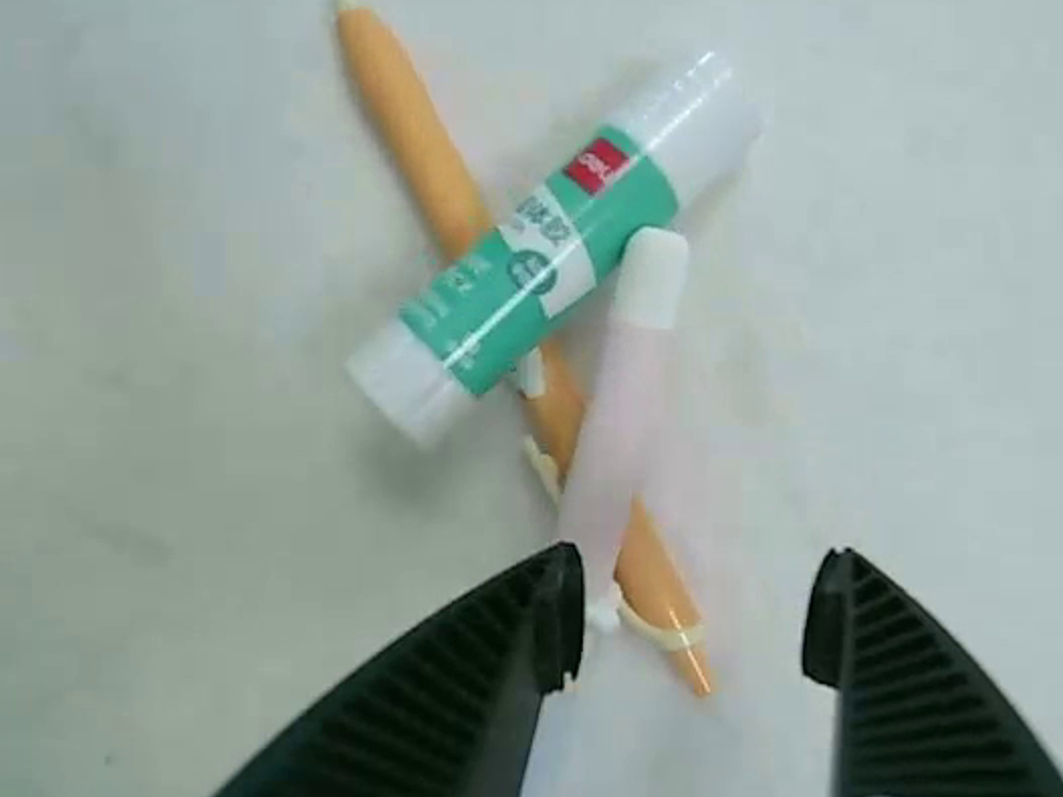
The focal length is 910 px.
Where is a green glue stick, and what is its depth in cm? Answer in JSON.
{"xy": [454, 339], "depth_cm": 14.7}
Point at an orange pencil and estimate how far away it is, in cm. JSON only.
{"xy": [392, 87], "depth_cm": 16.3}
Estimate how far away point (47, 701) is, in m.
0.191
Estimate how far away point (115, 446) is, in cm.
18.3
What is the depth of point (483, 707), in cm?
10.0
